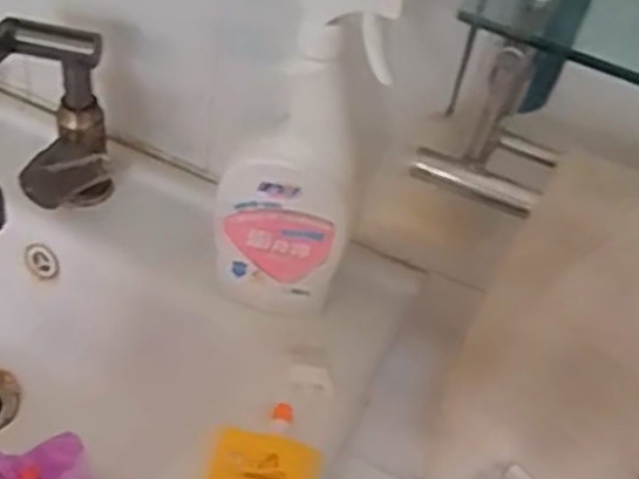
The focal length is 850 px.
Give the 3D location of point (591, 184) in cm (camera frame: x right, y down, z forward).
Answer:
(14.2, -2.7, 47.4)

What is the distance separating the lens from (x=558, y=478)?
580 millimetres

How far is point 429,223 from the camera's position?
61.3cm

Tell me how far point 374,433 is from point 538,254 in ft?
1.472

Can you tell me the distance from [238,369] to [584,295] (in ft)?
0.933

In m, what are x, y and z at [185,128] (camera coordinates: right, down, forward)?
(-0.119, -0.095, 0.744)

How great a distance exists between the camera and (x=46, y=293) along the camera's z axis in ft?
2.438

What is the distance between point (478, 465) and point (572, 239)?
20.9 centimetres

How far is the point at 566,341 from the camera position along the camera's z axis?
1.669 ft

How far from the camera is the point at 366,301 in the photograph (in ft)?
2.265

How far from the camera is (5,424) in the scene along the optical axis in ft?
2.349

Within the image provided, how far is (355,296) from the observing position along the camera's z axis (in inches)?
27.27

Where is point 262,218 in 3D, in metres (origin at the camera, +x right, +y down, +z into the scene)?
(-0.044, -0.014, 0.624)

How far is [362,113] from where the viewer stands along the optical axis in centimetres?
59.4

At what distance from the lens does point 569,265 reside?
482mm
